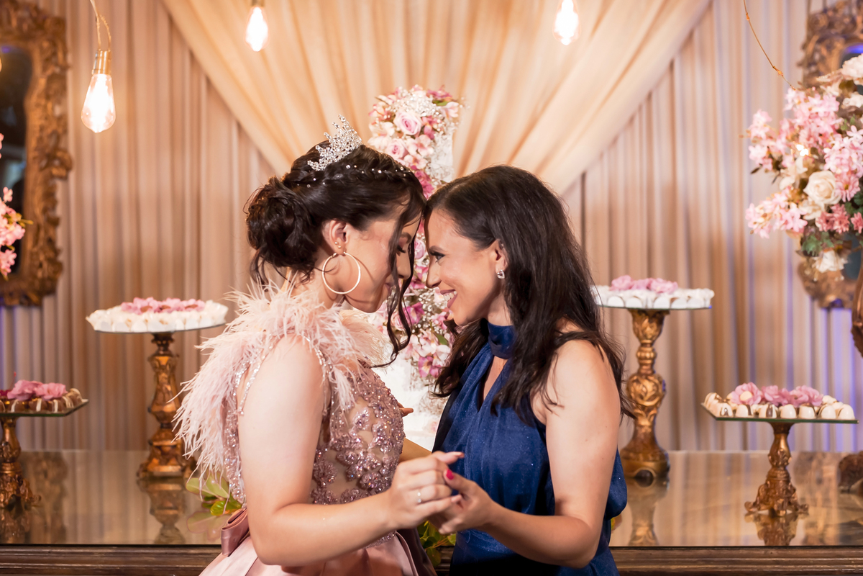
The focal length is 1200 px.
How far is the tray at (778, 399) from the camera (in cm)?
253.0
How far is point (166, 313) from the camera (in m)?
2.827
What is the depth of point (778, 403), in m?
2.495
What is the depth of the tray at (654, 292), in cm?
286.2
